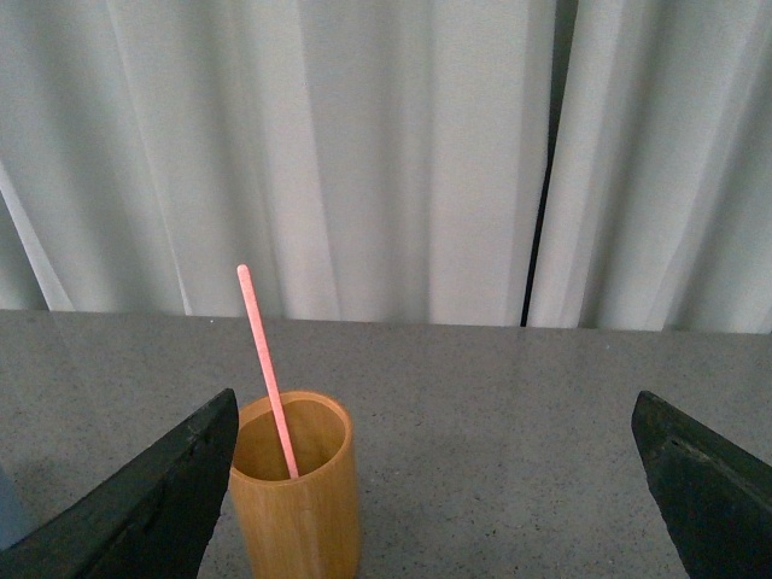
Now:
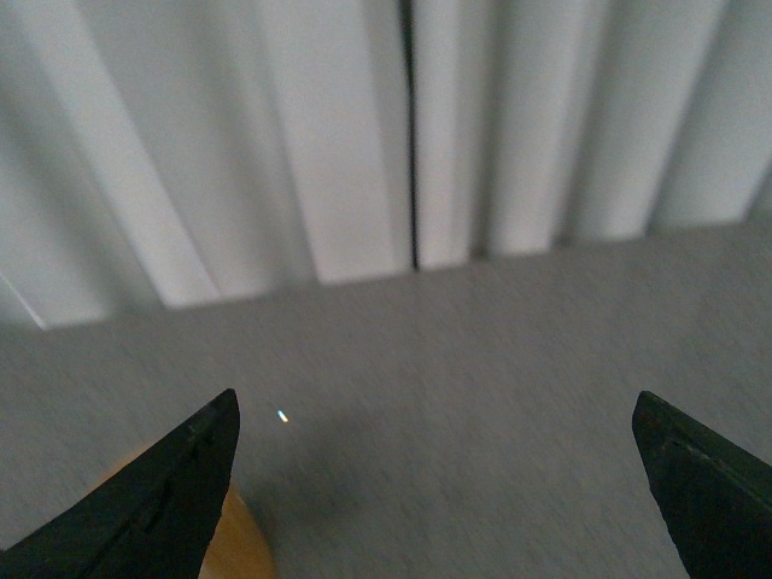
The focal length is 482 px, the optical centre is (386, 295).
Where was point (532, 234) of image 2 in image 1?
[646, 314]
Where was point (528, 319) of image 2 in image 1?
[637, 386]
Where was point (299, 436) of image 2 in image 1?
[397, 443]
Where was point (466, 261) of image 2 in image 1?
[576, 326]
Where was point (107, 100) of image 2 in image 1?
[301, 130]
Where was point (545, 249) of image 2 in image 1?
[659, 329]
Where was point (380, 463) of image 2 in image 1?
[472, 483]
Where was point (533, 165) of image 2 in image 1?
[657, 241]
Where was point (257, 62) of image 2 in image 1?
[422, 116]
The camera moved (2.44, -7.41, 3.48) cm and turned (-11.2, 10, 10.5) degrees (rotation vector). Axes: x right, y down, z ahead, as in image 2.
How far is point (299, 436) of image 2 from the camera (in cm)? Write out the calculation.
Same point in image 1: (397, 443)
Lens distortion: small
With the camera's turn undone = (397, 443) rotated by (11.2, -10, -10.5) degrees = (331, 349)
Disparity in y = 349 - 436 = -87 px
Pixels from centre = 349 - 295 = 54 px
Depth = (focal length · move down - pixels from centre · move ahead) / disparity = (482 · (-7.41) - 54 · 3.48) / (-87) = (-3571.62 - 187.92) / (-87) = -3759.54 / (-87) = 43.2 cm
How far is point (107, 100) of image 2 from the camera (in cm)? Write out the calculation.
Same point in image 1: (301, 130)
Lens distortion: small
With the camera's turn undone = (301, 130) rotated by (11.2, -10, -10.5) degrees = (155, 33)
Disparity in y = 33 - 100 = -67 px
Pixels from centre = 33 - 295 = -262 px
Depth = (focal length · move down - pixels from centre · move ahead) / disparity = (482 · (-7.41) - (-262) · 3.48) / (-67) = (-3571.62 - (-911.76)) / (-67) = -2659.86 / (-67) = 39.7 cm
